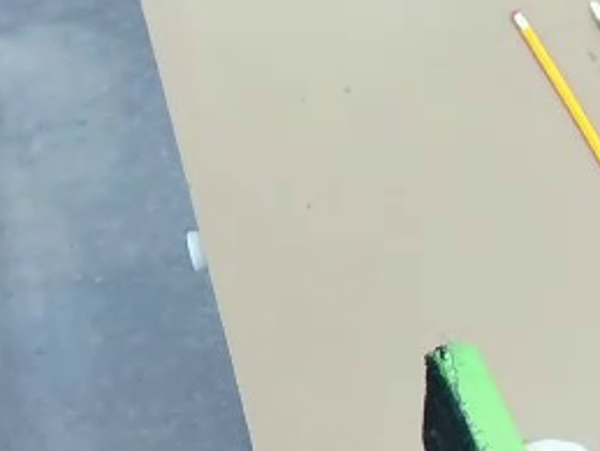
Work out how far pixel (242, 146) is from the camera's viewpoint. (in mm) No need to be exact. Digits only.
590
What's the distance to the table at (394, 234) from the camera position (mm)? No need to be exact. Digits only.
560
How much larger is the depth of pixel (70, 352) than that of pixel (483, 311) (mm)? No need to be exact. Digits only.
920
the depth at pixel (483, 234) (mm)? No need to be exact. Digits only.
557
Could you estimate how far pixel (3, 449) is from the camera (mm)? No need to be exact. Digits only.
1384
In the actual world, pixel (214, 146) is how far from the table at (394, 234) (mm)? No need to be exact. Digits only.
142
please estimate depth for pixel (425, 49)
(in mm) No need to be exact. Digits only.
617
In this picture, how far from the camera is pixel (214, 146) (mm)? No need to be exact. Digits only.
591
